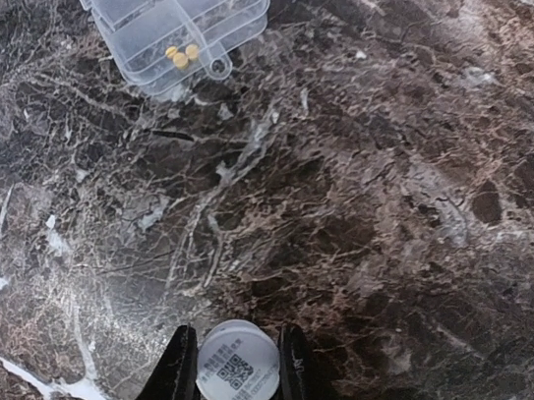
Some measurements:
> How far from the tips of my gripper is the container seen at [238, 356]?
1.0 centimetres
